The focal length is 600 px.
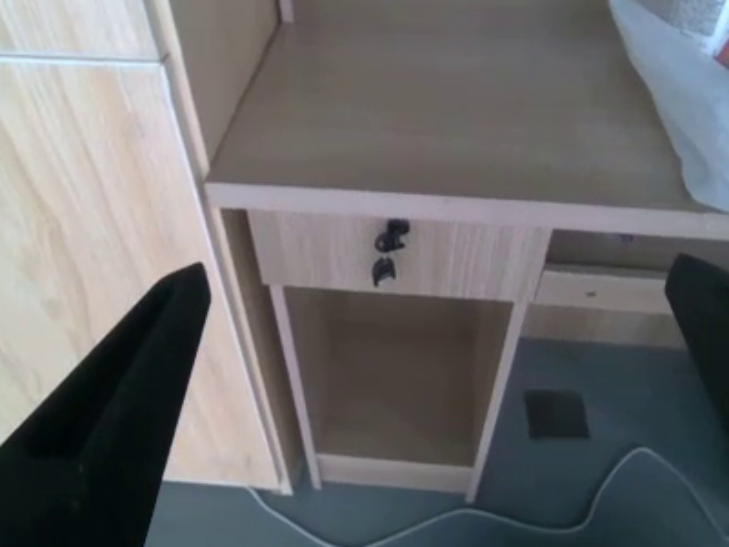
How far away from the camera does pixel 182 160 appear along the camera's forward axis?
0.500 meters

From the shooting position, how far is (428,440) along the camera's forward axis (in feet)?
3.085

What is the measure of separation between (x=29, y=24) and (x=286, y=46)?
298 mm

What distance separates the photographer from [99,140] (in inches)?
19.45

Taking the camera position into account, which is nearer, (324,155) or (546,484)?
(324,155)

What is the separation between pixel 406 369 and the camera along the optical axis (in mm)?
1025

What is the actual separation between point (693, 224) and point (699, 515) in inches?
27.97

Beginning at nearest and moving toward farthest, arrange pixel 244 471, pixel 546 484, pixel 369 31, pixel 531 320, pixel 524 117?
pixel 524 117, pixel 369 31, pixel 244 471, pixel 546 484, pixel 531 320

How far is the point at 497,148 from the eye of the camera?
0.551 metres

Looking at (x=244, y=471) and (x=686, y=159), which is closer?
(x=686, y=159)

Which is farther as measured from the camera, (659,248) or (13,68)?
(659,248)

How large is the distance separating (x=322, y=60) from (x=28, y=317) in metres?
0.434

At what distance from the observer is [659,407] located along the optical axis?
1087mm

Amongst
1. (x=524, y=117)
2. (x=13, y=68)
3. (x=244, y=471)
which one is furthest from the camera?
(x=244, y=471)

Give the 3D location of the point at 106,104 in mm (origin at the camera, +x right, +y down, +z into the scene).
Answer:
(-198, -130, 469)

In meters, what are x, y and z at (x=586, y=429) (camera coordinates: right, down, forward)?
(0.409, 0.288, 1.060)

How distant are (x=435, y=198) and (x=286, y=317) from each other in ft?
0.811

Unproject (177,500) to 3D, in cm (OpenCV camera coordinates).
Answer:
(-31.5, 38.6, 99.1)

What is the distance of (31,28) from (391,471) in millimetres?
772

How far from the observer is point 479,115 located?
1.931 ft

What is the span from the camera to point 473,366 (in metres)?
0.964

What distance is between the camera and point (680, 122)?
521mm

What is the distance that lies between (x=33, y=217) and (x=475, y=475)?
0.696 meters
